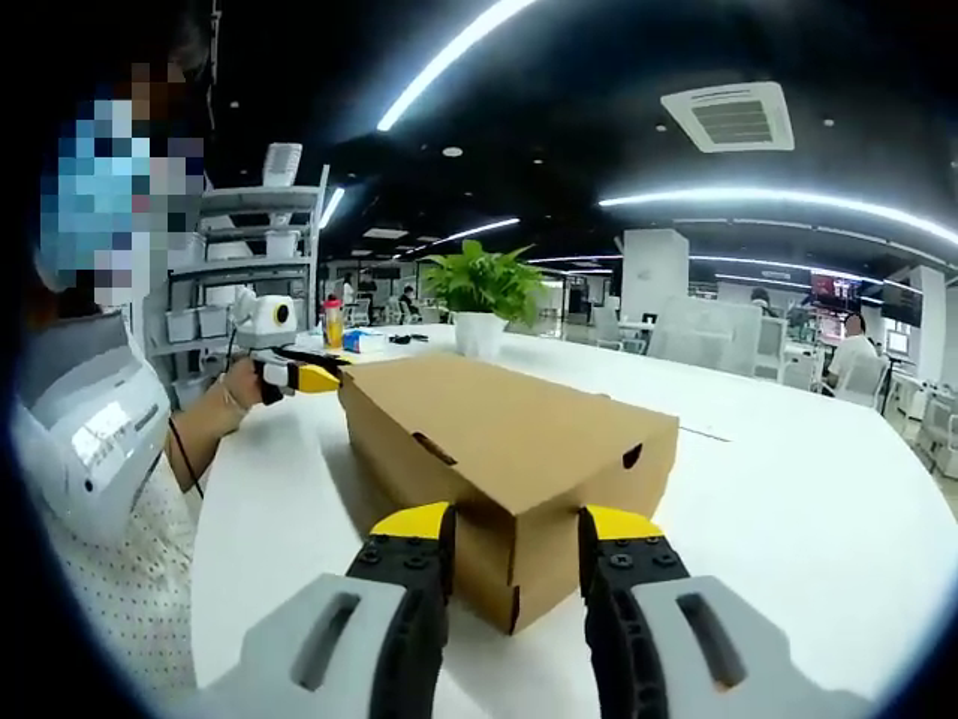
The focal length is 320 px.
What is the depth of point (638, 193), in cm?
338.0
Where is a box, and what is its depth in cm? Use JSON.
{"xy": [517, 448], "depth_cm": 14.6}
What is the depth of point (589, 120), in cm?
209.1
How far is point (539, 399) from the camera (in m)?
0.22
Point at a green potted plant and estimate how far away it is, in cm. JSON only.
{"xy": [490, 291], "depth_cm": 82.6}
